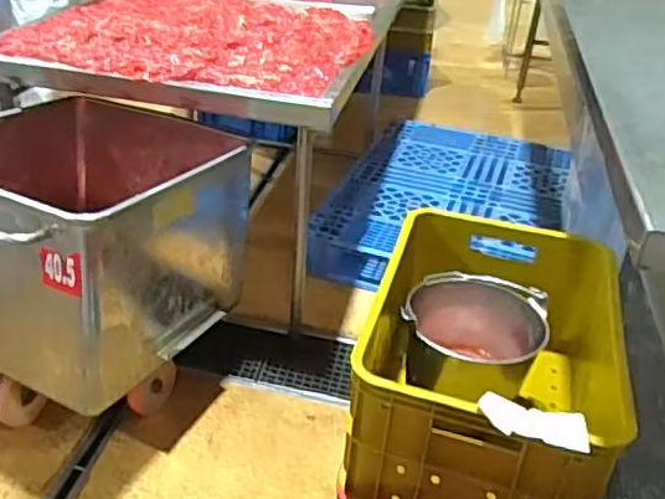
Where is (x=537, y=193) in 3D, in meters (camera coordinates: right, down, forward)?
(0.768, -0.217, 2.766)

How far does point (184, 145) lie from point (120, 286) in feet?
1.764

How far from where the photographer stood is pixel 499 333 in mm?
1225

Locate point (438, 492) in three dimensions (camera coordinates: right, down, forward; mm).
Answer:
(145, 340, 1026)

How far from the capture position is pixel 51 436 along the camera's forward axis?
1.657 metres

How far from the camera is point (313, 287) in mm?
2359

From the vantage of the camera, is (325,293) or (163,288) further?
(325,293)

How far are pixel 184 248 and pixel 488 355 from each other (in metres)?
0.744

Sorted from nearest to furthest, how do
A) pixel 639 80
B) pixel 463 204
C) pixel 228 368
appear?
pixel 639 80 < pixel 228 368 < pixel 463 204

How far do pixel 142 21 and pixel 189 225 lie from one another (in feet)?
2.021

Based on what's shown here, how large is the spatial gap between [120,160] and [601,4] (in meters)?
1.231

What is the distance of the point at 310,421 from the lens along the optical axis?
6.040 feet

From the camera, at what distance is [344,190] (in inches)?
104.89

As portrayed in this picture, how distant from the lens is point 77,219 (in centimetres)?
126.6

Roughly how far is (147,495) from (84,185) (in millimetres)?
879

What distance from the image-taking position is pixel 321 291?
238.3cm

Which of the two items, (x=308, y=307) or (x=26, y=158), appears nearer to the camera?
(x=26, y=158)

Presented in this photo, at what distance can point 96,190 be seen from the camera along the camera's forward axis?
1990 millimetres

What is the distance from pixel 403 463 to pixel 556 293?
512 mm

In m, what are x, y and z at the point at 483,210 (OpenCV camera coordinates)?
(0.533, -0.143, 2.606)

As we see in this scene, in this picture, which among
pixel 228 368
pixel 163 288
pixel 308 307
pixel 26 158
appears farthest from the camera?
pixel 308 307

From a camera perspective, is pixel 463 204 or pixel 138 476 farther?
pixel 463 204

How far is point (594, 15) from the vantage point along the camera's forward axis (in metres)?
1.182
